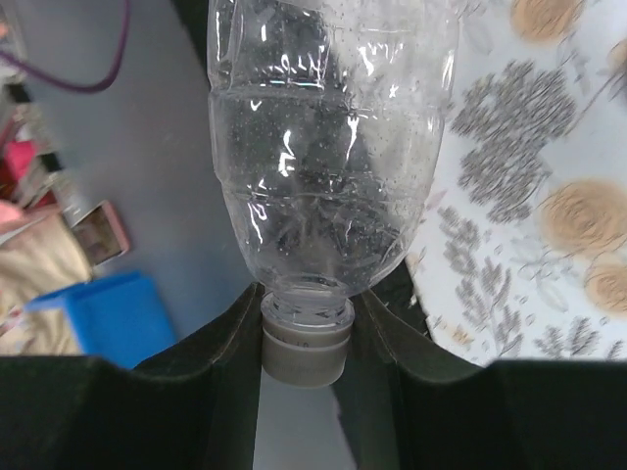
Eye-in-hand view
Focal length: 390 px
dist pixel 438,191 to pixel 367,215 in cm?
Roughly 14.2 centimeters.
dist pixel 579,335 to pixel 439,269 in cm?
Roughly 8.7 centimeters.
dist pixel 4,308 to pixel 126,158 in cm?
Roughly 55.6 centimeters.
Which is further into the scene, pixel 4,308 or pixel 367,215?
Pixel 4,308 is farther.
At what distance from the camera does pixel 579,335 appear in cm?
Maybe 21.9 centimeters.
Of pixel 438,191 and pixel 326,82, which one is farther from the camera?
Pixel 438,191 is further away.
